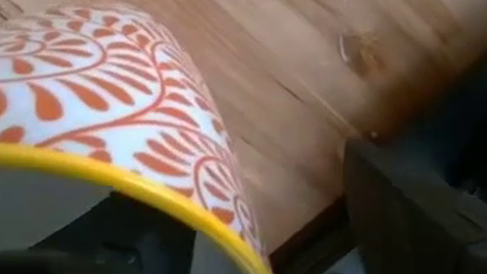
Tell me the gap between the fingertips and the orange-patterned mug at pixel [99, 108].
about 0.06 metres
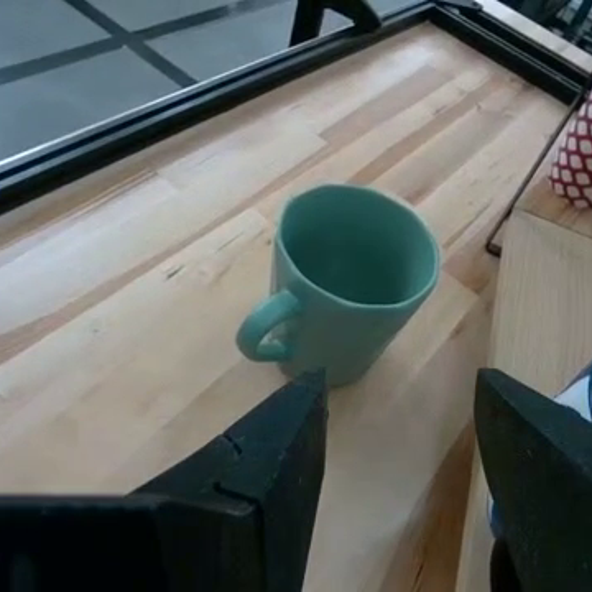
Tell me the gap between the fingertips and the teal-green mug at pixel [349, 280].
about 0.25 metres
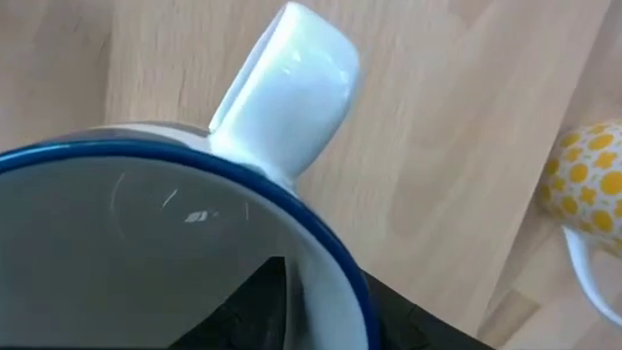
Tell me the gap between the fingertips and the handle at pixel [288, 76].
about 0.05 metres
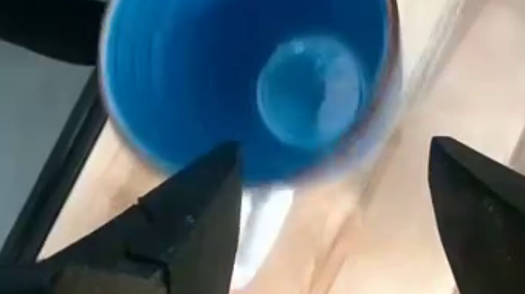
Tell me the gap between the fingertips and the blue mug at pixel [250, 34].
about 0.11 metres
